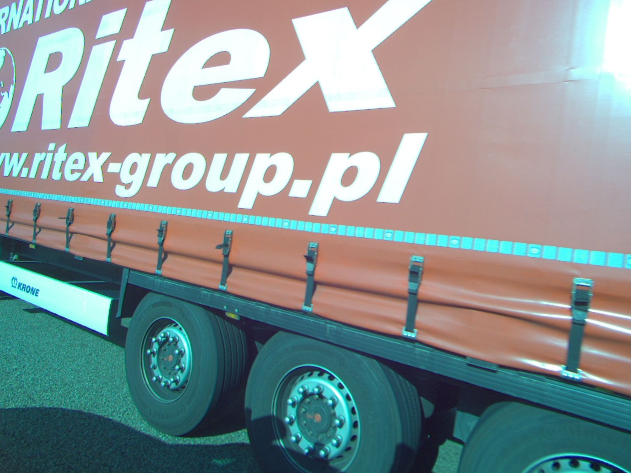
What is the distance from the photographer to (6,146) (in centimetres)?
449

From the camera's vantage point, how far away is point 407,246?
1939 mm

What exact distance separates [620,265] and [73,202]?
408 centimetres

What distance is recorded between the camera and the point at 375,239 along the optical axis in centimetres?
195

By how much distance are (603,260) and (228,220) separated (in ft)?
6.56

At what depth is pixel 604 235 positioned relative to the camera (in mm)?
1665

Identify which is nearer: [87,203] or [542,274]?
[542,274]

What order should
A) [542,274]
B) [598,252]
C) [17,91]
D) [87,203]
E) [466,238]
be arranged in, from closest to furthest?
[598,252] < [542,274] < [466,238] < [87,203] < [17,91]

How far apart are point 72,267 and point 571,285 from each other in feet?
16.5

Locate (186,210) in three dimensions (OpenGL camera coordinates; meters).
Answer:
(-0.89, 0.17, -2.74)

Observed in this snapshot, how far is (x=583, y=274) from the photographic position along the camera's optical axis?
5.45 feet

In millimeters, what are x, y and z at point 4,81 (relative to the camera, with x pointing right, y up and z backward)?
(-3506, 1689, -4650)

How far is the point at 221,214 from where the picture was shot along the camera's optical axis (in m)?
2.51

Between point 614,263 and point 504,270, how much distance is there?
1.52 ft

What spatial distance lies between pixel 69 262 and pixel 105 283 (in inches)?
46.1

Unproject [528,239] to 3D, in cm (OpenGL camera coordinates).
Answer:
(108, -1, -193)

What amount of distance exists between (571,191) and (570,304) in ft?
1.39

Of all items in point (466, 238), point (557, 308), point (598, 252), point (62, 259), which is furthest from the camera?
point (62, 259)

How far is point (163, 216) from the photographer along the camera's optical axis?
10.1 ft

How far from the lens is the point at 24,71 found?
439 cm

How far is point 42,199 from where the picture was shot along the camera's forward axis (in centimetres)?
401

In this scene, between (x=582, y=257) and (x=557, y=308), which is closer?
(x=557, y=308)

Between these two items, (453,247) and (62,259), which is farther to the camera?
(62,259)
